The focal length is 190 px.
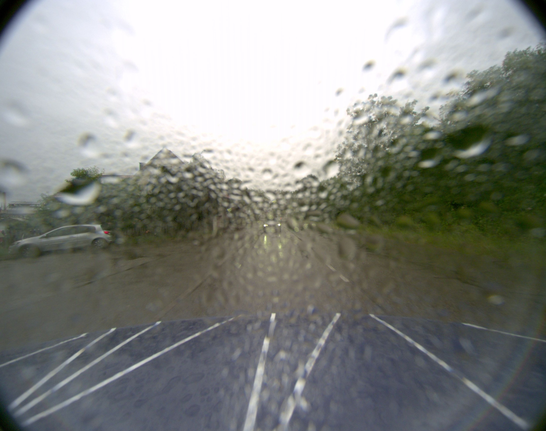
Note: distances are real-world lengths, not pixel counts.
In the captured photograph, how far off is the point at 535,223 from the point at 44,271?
52.7 ft

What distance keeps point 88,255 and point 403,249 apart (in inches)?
677

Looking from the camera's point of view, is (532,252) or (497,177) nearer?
(532,252)

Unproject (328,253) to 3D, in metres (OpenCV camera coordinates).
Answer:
(2.30, 1.54, 8.13)

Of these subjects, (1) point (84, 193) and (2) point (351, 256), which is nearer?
(2) point (351, 256)

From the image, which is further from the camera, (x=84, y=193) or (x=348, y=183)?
(x=348, y=183)

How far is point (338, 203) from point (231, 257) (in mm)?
20965

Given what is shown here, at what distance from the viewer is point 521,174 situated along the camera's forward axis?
7.63 metres

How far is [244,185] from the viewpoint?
74438 mm

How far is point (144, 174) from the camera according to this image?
18.8 metres

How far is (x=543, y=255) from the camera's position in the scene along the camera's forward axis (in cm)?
506

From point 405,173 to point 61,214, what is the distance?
2157cm

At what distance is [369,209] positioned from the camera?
57.9 ft

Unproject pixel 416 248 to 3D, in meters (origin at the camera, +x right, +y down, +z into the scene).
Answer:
(6.83, 1.45, 9.19)

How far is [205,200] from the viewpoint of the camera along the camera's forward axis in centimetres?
1617

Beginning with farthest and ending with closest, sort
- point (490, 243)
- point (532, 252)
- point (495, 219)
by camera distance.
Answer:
point (495, 219) > point (490, 243) > point (532, 252)

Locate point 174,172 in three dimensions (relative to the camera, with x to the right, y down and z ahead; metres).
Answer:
(-8.48, -3.83, 16.29)

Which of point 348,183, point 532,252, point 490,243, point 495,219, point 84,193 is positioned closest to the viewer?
point 532,252

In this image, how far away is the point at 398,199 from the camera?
1248 cm

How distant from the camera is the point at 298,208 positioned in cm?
4985

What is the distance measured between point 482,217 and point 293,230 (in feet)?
46.0

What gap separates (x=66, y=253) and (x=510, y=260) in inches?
777

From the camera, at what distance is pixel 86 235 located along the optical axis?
1069 cm
